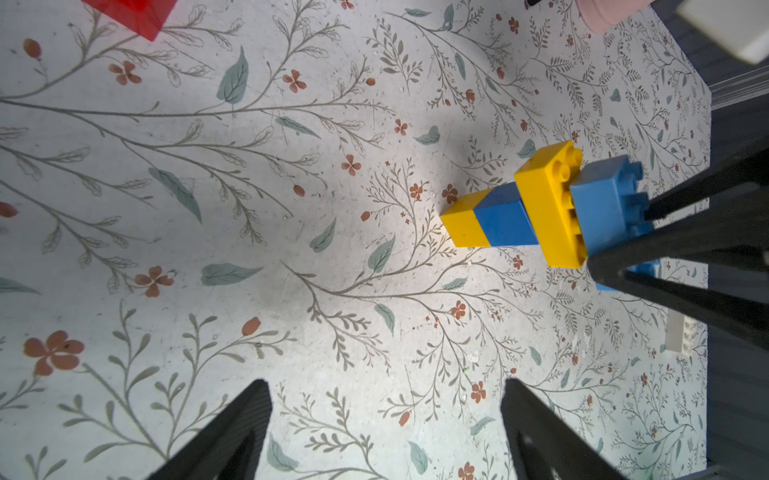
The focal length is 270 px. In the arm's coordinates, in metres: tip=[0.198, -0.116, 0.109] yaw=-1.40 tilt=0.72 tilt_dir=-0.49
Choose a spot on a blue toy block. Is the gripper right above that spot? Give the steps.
Blue toy block: pixel (500, 212)
Spot straight below the gripper: (315, 331)
Error right in the picture ≈ 0.102 m
Error up in the picture ≈ 0.074 m
Picture right, in the arm's axes = (cos(yaw), sin(yaw)) = (cos(-1.40), sin(-1.40)) = (0.170, -0.985)
Picture up, in the arm's axes = (-sin(yaw), cos(yaw)) = (0.985, 0.170)
Move = error right × picture right + error up × picture up = 0.102 × (0.170, -0.985) + 0.074 × (0.985, 0.170) = (0.090, -0.088) m
Goal = tip + move = (0.198, -0.116) + (0.090, -0.088) = (0.288, -0.204) m
Length of the move = √(0.090² + (-0.088)²) = 0.126 m
Lined up (within 0.02 m)? 0.126 ≥ 0.02, so no
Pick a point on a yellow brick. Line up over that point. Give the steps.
Yellow brick: pixel (546, 175)
Spot straight below the gripper: (315, 331)
Error right in the picture ≈ 0.078 m
Error up in the picture ≈ 0.081 m
Picture right, in the arm's axes = (cos(yaw), sin(yaw)) = (cos(-1.40), sin(-1.40)) = (0.170, -0.985)
Picture up, in the arm's axes = (-sin(yaw), cos(yaw)) = (0.985, 0.170)
Move = error right × picture right + error up × picture up = 0.078 × (0.170, -0.985) + 0.081 × (0.985, 0.170) = (0.093, -0.063) m
Goal = tip + move = (0.198, -0.116) + (0.093, -0.063) = (0.291, -0.179) m
Length of the move = √(0.093² + (-0.063)²) = 0.112 m
Lined up before moving (within 0.02 m)? 0.112 ≥ 0.02, so no
